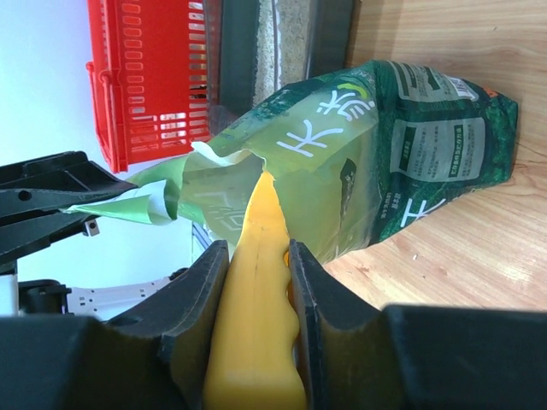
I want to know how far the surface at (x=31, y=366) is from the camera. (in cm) 3.1 centimeters
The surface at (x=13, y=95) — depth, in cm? 73.6 centimeters
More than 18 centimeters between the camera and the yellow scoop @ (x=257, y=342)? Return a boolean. False
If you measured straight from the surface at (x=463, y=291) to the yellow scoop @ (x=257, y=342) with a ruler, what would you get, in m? 0.313 meters
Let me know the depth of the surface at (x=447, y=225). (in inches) 13.5 inches
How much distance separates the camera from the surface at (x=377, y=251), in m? 0.427 meters
